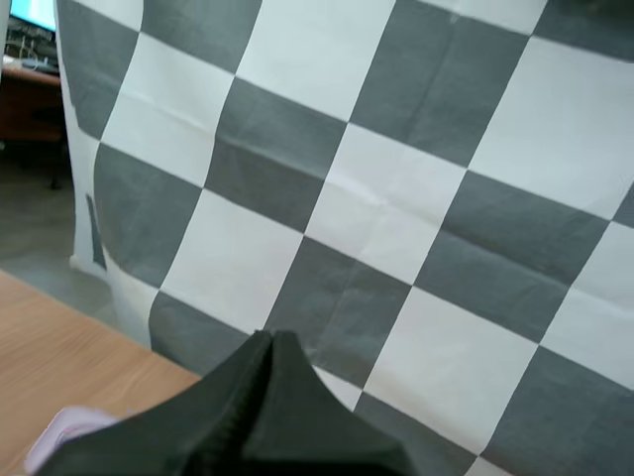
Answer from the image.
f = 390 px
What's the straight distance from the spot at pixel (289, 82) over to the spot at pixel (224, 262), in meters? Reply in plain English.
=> The straight-line distance between the spot at pixel (289, 82) and the spot at pixel (224, 262) is 0.251 meters.
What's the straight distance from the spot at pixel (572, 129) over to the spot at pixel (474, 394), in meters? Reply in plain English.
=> The straight-line distance between the spot at pixel (572, 129) and the spot at pixel (474, 394) is 0.321 meters.
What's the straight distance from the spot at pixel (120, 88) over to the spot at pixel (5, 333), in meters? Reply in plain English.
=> The straight-line distance between the spot at pixel (120, 88) and the spot at pixel (5, 333) is 0.344 meters.
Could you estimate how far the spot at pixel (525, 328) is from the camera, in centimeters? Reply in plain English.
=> Measured from the camera, the spot at pixel (525, 328) is 44.0 centimeters away.
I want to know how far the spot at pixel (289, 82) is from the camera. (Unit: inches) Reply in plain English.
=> The spot at pixel (289, 82) lies at roughly 18.9 inches from the camera.
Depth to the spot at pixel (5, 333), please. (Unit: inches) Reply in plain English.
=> The distance between the lens and the spot at pixel (5, 333) is 18.1 inches.
